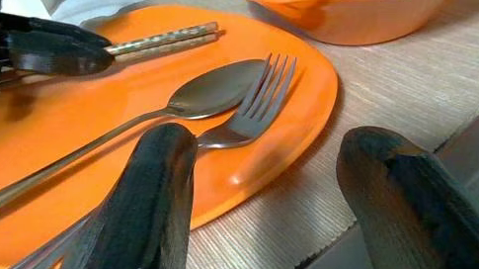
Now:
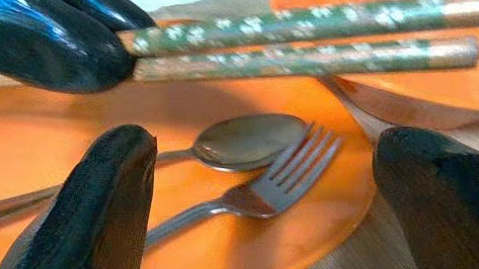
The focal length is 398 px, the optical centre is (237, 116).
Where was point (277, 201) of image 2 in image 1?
[252, 129]
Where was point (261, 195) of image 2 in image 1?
[237, 129]
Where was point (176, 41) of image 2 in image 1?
moved
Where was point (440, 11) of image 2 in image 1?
moved
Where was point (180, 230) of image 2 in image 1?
hidden
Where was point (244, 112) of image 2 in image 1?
[210, 69]
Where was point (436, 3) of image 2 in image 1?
moved
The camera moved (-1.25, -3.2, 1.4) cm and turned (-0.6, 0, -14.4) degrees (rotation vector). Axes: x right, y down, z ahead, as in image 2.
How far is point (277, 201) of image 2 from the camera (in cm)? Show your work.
Same point in image 1: (252, 129)
Lens distortion: small
Corrected for the turn = (252, 129) rotated by (0.6, 0, 14.4) degrees = (249, 128)
Shift in y = 128 − 201 = -73 px
Pixels from centre = 128 − 116 = 12 px
Depth = (focal length × move down − pixels from centre × move ahead) / shift = (398 × (-3.2) − 12 × 1.4) / (-73) = (-1273.6 − 16.8) / (-73) = -1290.4 / (-73) = 17.7 cm
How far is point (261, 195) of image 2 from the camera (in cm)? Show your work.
Same point in image 1: (237, 129)
Lens distortion: small
Corrected for the turn = (237, 129) rotated by (0.6, 0, 14.4) degrees = (234, 124)
Shift in y = 124 − 195 = -71 px
Pixels from centre = 124 − 116 = 8 px
Depth = (focal length × move down − pixels from centre × move ahead) / shift = (398 × (-3.2) − 8 × 1.4) / (-71) = (-1273.6 − 11.2) / (-71) = -1284.8 / (-71) = 18.1 cm
